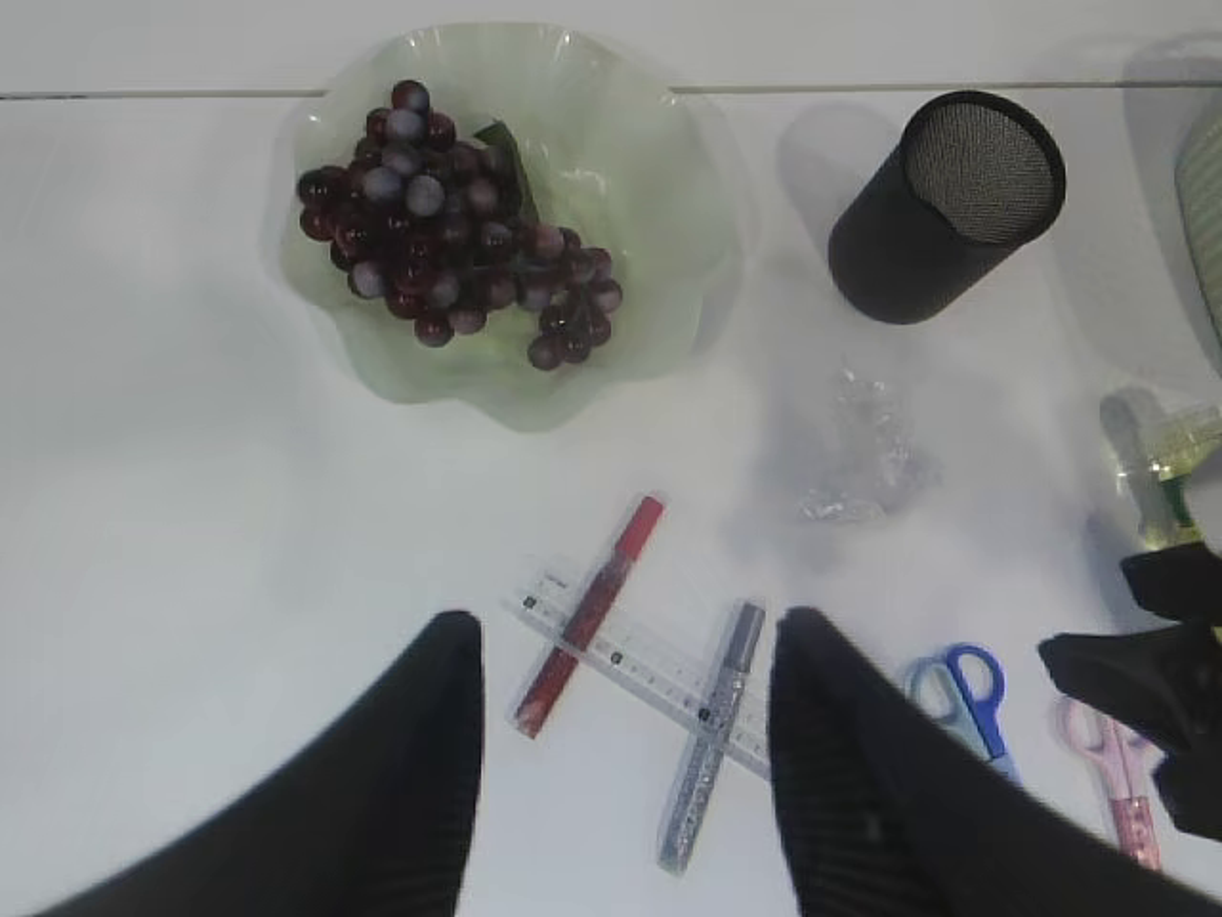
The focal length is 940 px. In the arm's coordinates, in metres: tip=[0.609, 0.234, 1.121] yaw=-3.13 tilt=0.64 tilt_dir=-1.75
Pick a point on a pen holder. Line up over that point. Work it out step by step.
Pen holder: at (949, 209)
Where the gripper would land: (512, 676)
Offset right in the image ≈ 0.214 m
Offset up in the image ≈ 0.237 m
Image right, in the arm's axes = (cos(yaw), sin(yaw)) = (cos(-3.13), sin(-3.13)) = (-1.000, -0.012)
Image up, in the arm's axes = (-sin(yaw), cos(yaw)) = (0.012, -1.000)
Move = offset right × image right + offset up × image up = 0.214 × (-1.000, -0.012) + 0.237 × (0.012, -1.000) = (-0.211, -0.240) m
Goal = tip + move = (0.609, 0.234) + (-0.211, -0.240) = (0.398, -0.006) m
Length of the move = √((-0.211)² + (-0.240)²) = 0.320 m
Lined up already (within 0.02 m)? 0.320 ≥ 0.02, so no
